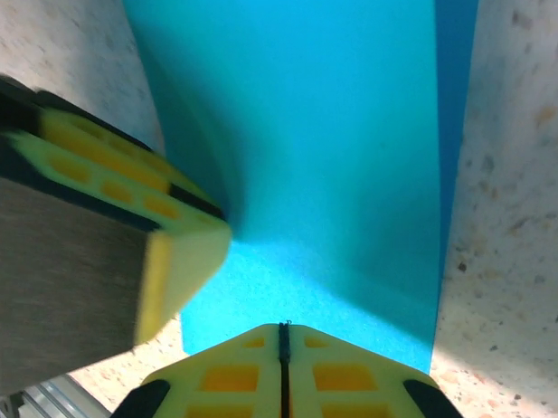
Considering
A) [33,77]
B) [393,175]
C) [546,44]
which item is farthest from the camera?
[33,77]

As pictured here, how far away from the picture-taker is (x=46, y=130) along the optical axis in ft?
0.319

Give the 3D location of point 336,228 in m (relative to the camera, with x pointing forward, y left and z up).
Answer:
(0.103, -0.017, -0.006)

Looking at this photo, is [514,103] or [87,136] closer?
[514,103]

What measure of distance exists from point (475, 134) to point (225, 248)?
0.076 metres

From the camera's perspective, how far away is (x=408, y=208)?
9.0cm

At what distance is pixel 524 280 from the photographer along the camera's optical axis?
8.0 centimetres

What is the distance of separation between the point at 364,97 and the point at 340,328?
69 mm

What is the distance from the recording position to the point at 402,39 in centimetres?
8.1

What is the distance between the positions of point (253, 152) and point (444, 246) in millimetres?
61

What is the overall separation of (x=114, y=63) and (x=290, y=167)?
8.7cm

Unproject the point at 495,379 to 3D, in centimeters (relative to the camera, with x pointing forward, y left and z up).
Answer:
(8.9, -5.5, -4.3)

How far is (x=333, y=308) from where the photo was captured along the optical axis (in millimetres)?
110

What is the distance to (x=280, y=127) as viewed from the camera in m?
0.105

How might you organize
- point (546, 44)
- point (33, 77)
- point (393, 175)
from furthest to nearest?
point (33, 77) > point (393, 175) > point (546, 44)

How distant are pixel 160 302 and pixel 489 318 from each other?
82 mm

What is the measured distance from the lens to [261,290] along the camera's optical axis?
0.125m

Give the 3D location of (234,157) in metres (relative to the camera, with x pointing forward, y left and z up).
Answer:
(0.117, 0.015, 0.017)

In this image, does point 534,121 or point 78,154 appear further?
point 78,154

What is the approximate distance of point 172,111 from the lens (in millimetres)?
127

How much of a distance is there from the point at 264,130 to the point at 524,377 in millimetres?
94

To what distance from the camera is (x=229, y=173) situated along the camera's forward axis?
0.120 metres

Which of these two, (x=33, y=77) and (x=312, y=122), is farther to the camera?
(x=33, y=77)
